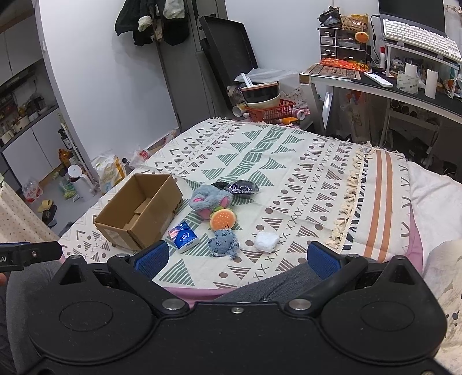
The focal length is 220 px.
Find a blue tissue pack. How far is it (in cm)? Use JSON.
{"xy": [182, 234], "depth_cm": 45.7}
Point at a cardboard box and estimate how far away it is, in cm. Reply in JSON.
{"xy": [145, 210], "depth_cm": 43.8}
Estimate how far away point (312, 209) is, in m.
0.482
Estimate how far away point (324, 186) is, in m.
0.533
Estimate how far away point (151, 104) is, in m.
1.620
